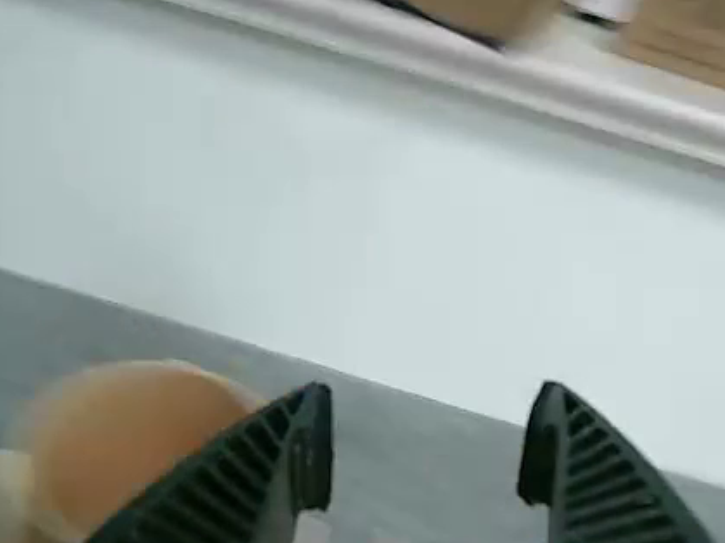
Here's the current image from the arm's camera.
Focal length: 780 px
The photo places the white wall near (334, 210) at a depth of 51.9 centimeters.
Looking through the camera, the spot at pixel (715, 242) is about 48.0 centimeters away.
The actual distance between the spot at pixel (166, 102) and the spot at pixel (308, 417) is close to 42.7 centimeters.
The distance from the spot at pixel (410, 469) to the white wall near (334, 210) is 17.9 centimeters.
